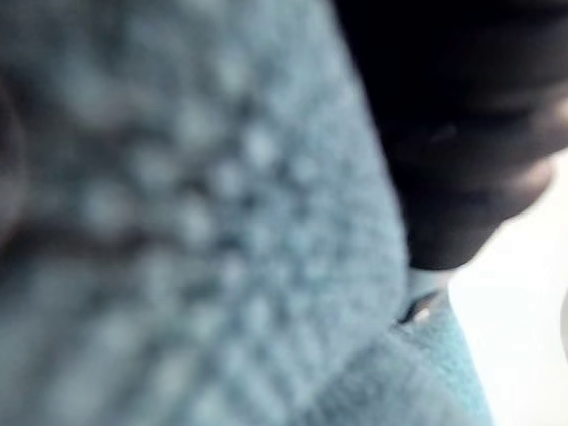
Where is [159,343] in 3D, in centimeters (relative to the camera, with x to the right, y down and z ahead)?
(-1.6, 1.6, 3.8)

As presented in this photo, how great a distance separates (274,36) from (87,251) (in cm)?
3.9

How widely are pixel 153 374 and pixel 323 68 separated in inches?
2.02

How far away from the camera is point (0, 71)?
0.116 feet

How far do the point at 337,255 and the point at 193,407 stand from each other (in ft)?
0.108

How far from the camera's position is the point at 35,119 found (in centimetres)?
3.7

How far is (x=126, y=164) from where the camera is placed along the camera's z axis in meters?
0.040

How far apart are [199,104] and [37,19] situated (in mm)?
21

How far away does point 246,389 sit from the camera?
0.141 ft

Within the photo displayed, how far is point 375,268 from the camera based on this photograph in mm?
63

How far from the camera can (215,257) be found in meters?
0.043

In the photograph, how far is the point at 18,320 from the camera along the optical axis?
33 mm

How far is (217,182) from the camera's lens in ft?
0.146

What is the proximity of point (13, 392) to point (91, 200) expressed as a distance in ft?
0.072

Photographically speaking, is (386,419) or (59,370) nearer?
(59,370)

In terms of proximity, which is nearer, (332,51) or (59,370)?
(59,370)

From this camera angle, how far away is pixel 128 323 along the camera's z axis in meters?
0.037

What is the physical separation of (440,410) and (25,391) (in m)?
0.066

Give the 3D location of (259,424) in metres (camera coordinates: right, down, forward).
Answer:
(-0.004, 0.030, 0.043)

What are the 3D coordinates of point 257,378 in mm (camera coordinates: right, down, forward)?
(-4, 24, 44)
